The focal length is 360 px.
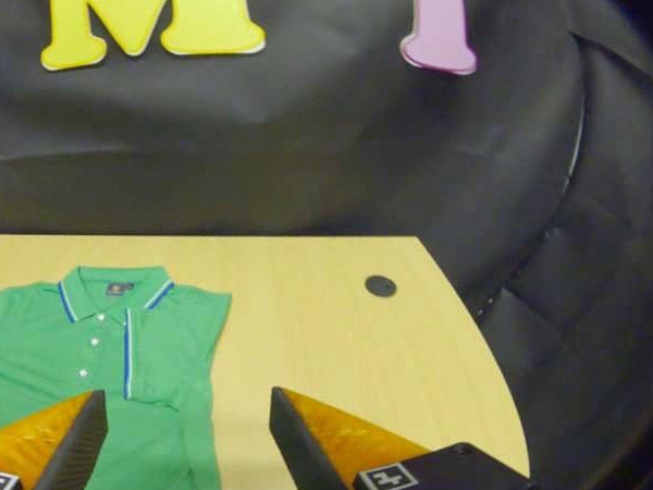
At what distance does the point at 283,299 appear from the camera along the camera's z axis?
495mm

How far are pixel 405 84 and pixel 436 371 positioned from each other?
18.19 inches

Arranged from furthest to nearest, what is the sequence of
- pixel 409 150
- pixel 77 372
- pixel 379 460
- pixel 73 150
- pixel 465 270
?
pixel 465 270, pixel 409 150, pixel 73 150, pixel 77 372, pixel 379 460

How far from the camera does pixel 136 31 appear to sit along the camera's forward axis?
1.180 ft

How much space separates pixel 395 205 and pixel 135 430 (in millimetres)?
572

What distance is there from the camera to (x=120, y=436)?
260 mm

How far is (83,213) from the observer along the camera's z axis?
1.676 ft

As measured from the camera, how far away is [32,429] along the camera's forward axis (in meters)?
0.072

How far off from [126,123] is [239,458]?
1.734 feet

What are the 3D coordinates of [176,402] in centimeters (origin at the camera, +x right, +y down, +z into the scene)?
(-14.2, 19.1, 31.1)

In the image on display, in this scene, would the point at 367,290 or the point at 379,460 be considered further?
the point at 367,290

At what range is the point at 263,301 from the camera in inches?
19.06

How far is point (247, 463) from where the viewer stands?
0.909ft

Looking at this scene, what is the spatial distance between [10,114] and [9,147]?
0.070 meters

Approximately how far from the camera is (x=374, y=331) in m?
0.469

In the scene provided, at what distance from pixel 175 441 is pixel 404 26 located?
0.683m

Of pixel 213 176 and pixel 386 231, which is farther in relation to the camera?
pixel 386 231

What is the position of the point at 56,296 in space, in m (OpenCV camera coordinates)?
(-0.383, 0.090, 0.391)

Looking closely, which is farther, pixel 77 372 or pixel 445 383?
pixel 445 383

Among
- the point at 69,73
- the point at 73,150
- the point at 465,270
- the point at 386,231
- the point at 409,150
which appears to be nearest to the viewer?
the point at 69,73

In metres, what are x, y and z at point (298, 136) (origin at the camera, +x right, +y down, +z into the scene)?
(-0.033, -0.187, 0.522)

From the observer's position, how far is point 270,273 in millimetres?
540

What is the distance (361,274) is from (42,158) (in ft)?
1.902
